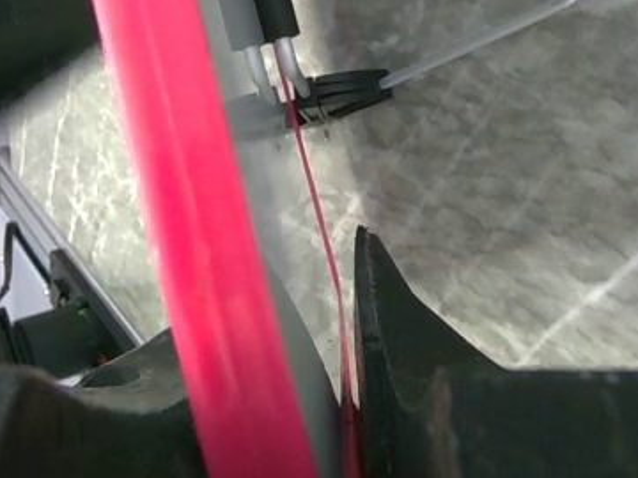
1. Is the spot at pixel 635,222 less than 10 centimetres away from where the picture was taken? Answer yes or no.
No.
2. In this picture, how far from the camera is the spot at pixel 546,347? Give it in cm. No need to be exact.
~26 centimetres.
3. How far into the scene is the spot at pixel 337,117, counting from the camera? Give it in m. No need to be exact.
~0.32 metres.
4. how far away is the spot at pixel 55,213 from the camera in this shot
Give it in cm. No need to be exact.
~70 centimetres.
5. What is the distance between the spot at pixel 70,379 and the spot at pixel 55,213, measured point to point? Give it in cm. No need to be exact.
~18 centimetres.
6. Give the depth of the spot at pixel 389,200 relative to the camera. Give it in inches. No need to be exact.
~12 inches.
